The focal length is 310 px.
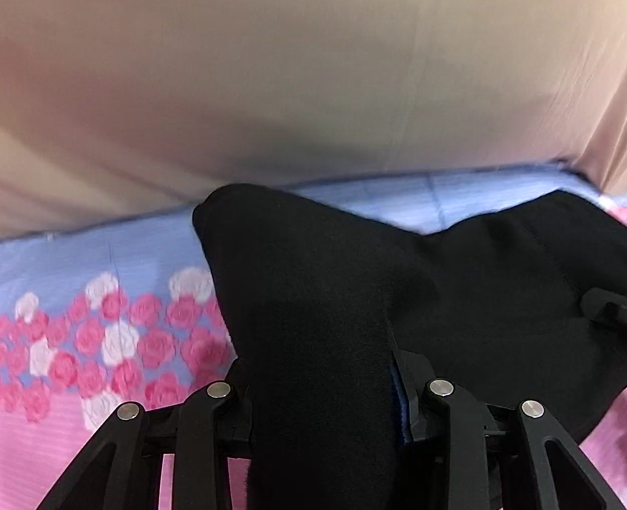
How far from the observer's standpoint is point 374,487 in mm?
58

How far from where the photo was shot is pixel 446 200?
0.316 metres

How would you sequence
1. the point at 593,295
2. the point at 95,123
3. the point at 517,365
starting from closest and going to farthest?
the point at 517,365, the point at 593,295, the point at 95,123

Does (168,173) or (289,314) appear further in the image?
(168,173)

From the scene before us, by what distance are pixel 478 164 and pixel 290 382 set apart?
1.105ft

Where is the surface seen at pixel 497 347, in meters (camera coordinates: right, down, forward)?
(0.092, 0.047, 0.133)

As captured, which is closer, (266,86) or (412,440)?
(412,440)

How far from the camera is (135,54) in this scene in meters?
0.139

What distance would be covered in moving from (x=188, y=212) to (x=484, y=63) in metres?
0.305

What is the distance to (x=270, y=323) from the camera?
86 mm

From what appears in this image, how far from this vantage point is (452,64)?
180 millimetres

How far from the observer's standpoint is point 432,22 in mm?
149

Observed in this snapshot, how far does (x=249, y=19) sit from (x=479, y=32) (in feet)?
0.513

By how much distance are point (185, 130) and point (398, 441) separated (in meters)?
0.231

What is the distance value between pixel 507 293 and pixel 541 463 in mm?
134

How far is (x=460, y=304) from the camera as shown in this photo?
155mm

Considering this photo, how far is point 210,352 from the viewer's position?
19.6cm

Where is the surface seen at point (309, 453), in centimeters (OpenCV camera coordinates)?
(-0.2, 4.6, 6.2)

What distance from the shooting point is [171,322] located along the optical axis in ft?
0.697

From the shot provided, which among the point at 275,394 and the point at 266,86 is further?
the point at 266,86

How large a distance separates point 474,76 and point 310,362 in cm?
23.7

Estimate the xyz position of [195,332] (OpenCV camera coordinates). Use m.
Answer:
(-0.085, 0.055, 0.207)

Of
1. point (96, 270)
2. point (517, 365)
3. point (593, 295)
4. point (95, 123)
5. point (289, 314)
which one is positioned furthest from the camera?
point (96, 270)
